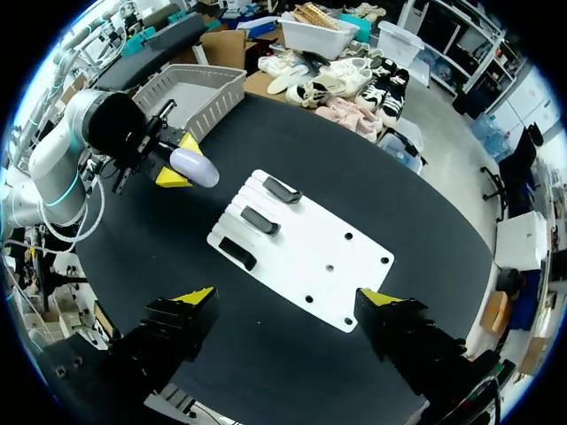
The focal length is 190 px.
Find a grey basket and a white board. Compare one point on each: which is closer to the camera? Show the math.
Grey basket: pixel (205, 92), depth ≈ 39.8 cm
White board: pixel (320, 258), depth ≈ 29.6 cm
Comparison: 29.6 < 39.8
Closer to the camera: white board
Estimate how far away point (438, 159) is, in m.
1.208
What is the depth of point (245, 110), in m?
0.376
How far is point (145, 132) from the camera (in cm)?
15.8
